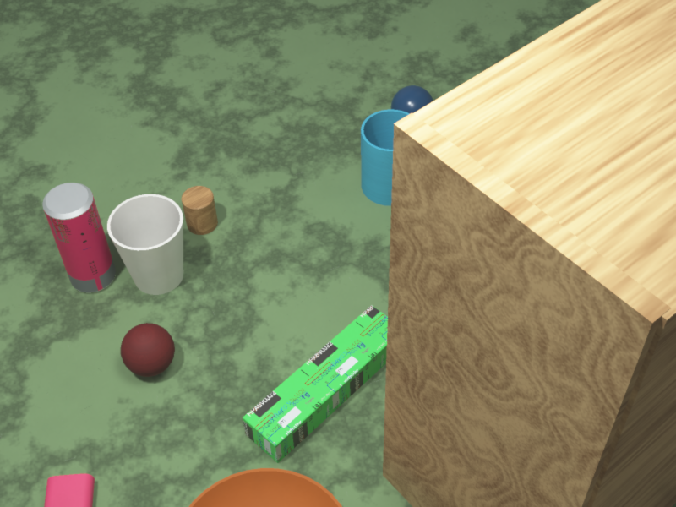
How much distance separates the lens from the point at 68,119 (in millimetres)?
1319

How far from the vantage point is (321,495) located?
3.053 feet

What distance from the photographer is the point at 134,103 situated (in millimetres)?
1337

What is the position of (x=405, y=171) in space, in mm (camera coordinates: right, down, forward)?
(43, -53, 633)

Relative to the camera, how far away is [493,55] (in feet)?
4.553

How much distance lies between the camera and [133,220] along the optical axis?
111.0 cm

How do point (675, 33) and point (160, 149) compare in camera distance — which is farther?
point (160, 149)

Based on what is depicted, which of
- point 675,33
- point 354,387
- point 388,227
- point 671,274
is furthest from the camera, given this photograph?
point 388,227

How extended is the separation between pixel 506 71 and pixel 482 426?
0.873 ft

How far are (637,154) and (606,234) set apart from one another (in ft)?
0.231

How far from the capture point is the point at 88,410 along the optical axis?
1029mm

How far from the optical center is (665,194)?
57.2 centimetres

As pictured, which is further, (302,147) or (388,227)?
(302,147)

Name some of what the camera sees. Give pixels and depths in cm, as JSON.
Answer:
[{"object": "cup", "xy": [148, 231], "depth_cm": 112.9}, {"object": "box", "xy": [319, 386], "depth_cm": 100.0}]

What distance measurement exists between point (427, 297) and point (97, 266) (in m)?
0.519

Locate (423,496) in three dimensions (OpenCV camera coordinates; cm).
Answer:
(8.0, 22.6, 91.4)

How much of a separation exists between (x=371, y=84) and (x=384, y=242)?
0.935ft

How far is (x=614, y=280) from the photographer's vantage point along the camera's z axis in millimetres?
531
